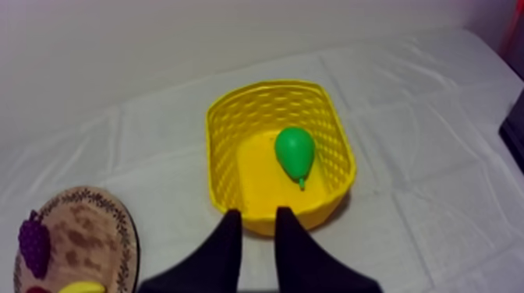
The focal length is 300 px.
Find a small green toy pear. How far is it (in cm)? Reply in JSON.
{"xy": [295, 152], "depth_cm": 43.6}
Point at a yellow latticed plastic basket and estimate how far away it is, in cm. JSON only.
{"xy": [226, 149], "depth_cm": 46.3}
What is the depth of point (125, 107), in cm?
60.9
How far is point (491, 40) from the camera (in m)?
0.71
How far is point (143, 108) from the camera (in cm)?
60.0
